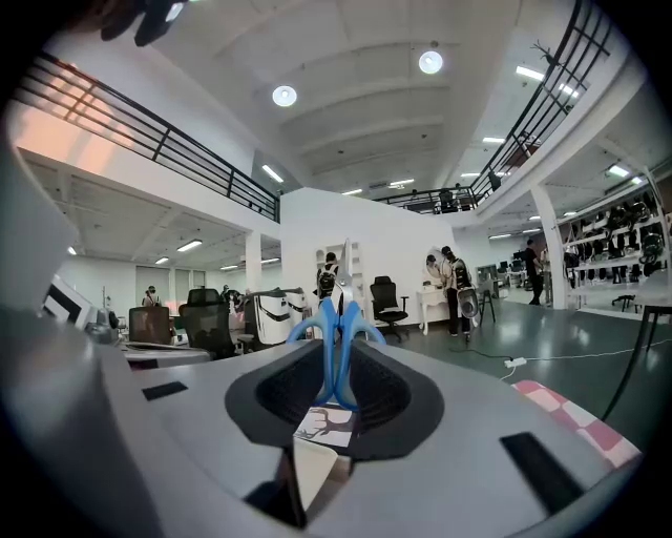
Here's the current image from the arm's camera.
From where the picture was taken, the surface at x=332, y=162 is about 19.6 feet away.
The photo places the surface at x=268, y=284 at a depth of 21.3 feet.
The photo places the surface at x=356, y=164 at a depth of 20.0 feet.
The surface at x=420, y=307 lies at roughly 9.3 feet from the camera.
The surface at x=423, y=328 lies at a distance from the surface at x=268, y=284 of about 19.8 feet.
